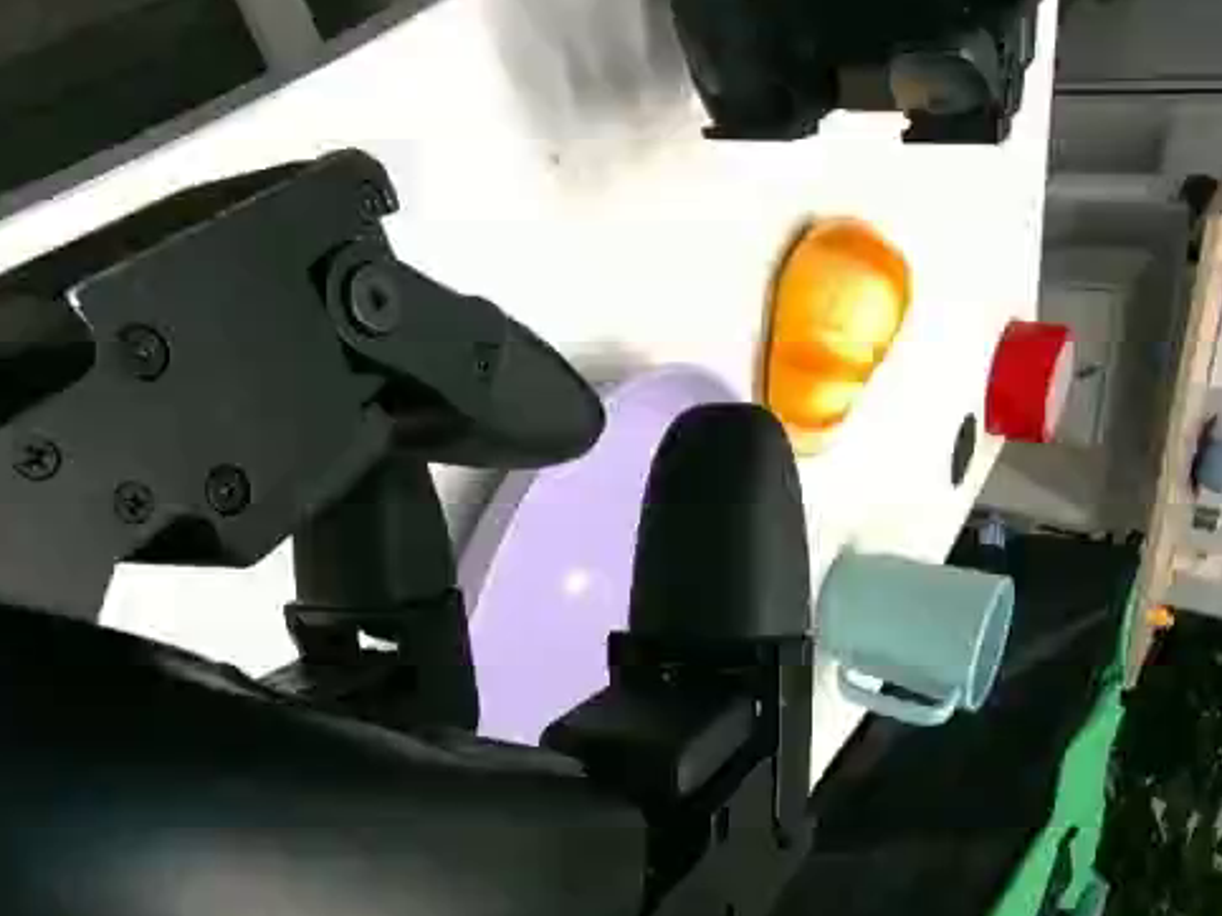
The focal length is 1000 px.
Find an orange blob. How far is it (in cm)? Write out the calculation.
Position in the image: (833, 322)
Edge pixels: (766, 291), (880, 367)
Size in pixels = sqrt((880 - 766)^2 + (367 - 291)^2) = 137 px
Real size: about 6.1 cm
Distance from the camera = focal length * real size / size in pixels = 1000 * 6.1 / 137 = 44.5 cm
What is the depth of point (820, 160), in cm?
44.1
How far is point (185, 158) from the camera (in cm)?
18.8
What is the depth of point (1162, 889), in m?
3.607
